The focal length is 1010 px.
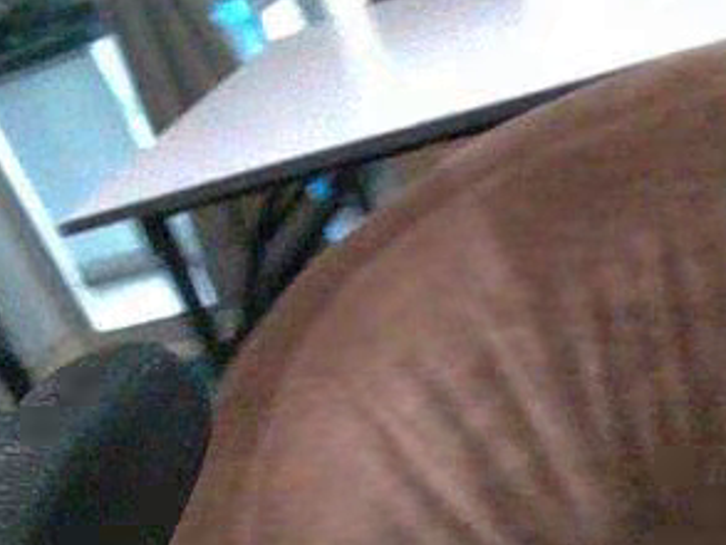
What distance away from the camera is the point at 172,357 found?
0.097m

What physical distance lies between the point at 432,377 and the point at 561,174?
0.169 m

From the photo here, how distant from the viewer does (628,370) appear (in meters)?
0.678

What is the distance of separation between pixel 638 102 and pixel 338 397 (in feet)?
0.968

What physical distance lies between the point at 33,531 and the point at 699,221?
64.2cm

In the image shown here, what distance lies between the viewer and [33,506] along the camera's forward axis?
0.069 metres

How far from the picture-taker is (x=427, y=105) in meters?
0.888

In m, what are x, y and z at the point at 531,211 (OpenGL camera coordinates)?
(0.119, 0.042, -0.707)

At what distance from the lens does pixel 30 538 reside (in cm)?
6.7

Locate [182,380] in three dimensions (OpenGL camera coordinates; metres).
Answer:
(-0.017, -0.011, -0.098)

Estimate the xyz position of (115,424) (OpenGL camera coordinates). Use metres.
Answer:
(-0.020, -0.012, -0.081)

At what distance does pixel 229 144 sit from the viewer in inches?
40.44

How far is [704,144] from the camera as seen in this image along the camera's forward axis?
2.185ft

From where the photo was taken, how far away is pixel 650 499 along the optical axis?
27.20 inches

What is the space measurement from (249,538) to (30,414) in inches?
23.09

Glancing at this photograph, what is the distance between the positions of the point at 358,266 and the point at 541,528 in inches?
9.00

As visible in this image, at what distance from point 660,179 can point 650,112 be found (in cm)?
5.3

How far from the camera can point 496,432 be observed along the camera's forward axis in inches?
27.31
